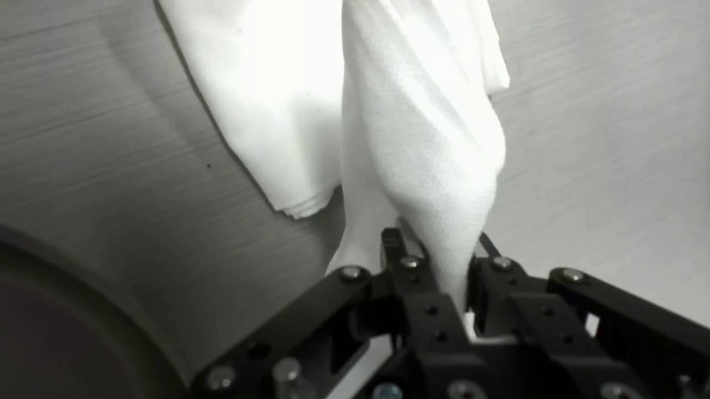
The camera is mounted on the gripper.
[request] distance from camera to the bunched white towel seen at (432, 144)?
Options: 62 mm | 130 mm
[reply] 130 mm
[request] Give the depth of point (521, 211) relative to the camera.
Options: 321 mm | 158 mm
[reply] 321 mm
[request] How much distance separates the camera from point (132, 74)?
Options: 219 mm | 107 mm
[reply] 219 mm
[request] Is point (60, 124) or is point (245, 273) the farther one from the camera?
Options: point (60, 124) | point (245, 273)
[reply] point (245, 273)
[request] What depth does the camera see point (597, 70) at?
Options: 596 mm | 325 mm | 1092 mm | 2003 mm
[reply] 325 mm
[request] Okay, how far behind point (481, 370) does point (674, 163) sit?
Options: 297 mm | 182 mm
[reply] 297 mm
